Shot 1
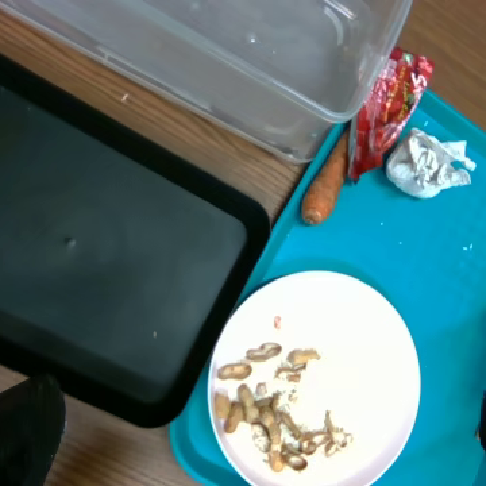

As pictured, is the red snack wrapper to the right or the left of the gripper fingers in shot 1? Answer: Right
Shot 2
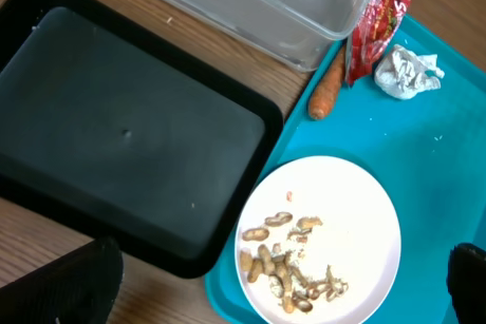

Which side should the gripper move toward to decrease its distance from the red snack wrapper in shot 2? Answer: Right
